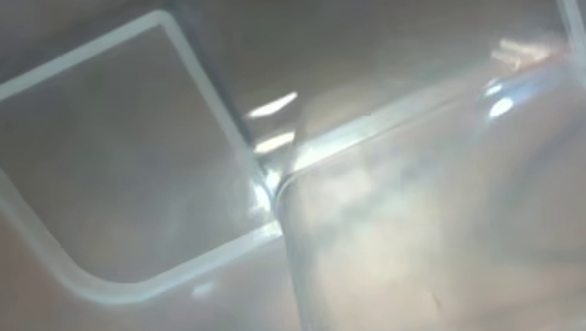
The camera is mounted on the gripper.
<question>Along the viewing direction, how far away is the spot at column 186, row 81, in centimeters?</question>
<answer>approximately 17.4 centimeters</answer>
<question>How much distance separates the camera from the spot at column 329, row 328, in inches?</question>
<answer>approximately 8.3 inches</answer>
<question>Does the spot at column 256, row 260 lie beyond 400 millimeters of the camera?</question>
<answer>nope</answer>
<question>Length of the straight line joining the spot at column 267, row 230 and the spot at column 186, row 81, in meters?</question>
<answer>approximately 0.054 meters</answer>
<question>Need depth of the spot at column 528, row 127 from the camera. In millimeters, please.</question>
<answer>approximately 182 millimeters</answer>
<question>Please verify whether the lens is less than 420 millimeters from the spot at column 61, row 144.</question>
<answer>yep</answer>
